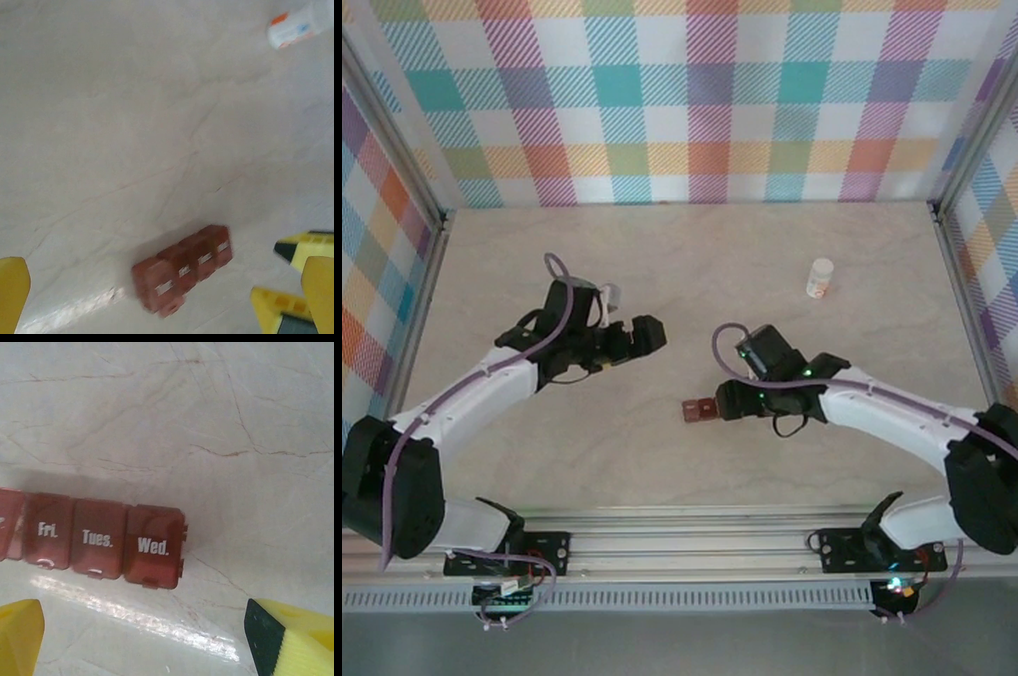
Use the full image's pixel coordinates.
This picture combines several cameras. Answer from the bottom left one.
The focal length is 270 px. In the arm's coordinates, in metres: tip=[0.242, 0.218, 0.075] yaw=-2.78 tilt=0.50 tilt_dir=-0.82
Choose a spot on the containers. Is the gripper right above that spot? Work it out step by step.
Containers: pixel (77, 537)
Going straight down, the gripper lands at: (161, 582)
Offset right in the picture ≈ -0.042 m
Offset up in the picture ≈ 0.021 m
Picture right, in the arm's axes = (cos(yaw), sin(yaw)) = (cos(-2.78), sin(-2.78)) = (-0.935, -0.354)
Picture up, in the arm's axes = (-sin(yaw), cos(yaw)) = (0.354, -0.935)
Move = offset right × picture right + offset up × picture up = -0.042 × (-0.935, -0.354) + 0.021 × (0.354, -0.935) = (0.047, -0.005) m
Target = tip + move = (0.242, 0.218) + (0.047, -0.005) = (0.289, 0.213) m
Distance to move = √(0.047² + (-0.005)²) = 0.047 m
Lined up (within 0.02 m)? 0.047 ≥ 0.02, so no
